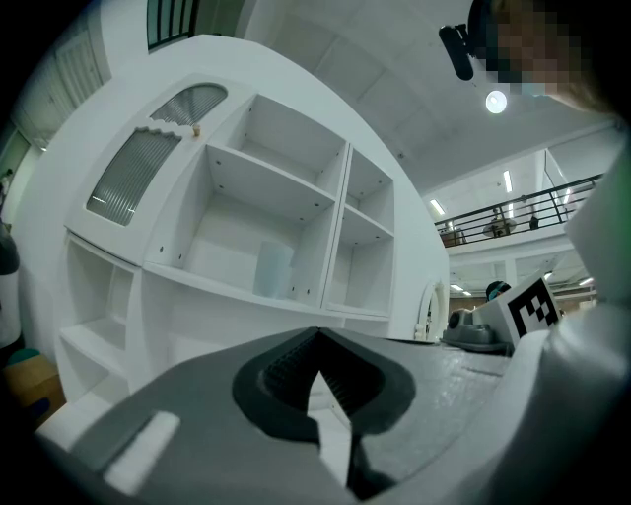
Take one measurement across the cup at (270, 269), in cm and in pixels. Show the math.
True span ≈ 7.6 cm
Edges: (257, 267), (290, 272)
Span in the image = sqrt((290 - 257)^2 + (272 - 267)^2) = 33 px
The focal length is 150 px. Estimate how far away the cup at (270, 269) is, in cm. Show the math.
Depth = focal length * true span / span in the image = 150 * 7.6 / 33 = 34.5 cm
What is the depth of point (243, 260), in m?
0.49
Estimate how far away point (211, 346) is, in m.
0.39
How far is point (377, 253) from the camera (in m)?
0.59
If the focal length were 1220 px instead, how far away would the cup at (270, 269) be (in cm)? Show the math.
Depth = focal length * true span / span in the image = 1220 * 7.6 / 33 = 281.0 cm
